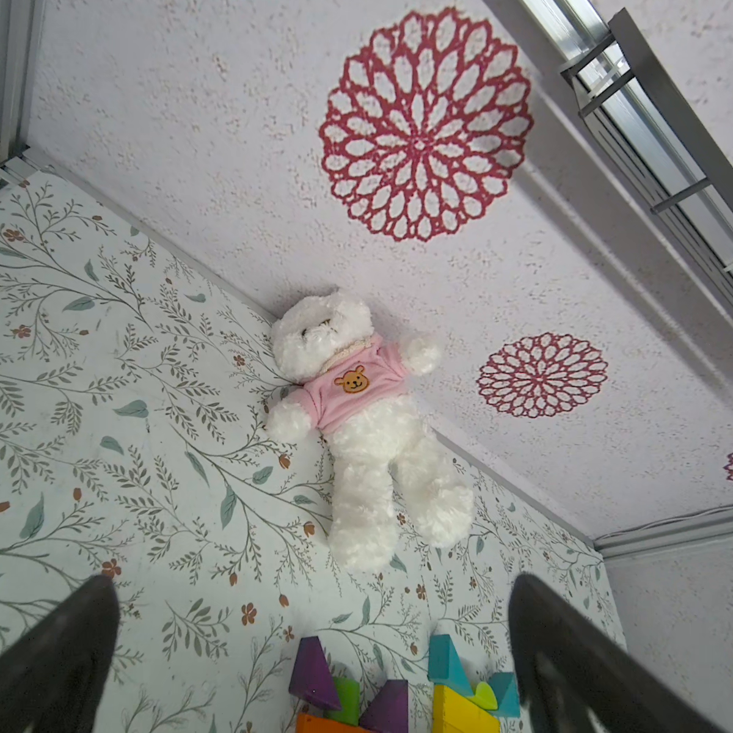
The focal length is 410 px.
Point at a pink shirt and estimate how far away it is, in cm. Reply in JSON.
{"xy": [366, 377], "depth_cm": 48.0}
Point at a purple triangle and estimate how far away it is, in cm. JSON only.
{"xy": [313, 685], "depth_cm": 34.6}
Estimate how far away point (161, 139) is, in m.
0.465
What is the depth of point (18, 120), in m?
0.470
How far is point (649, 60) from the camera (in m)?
0.251
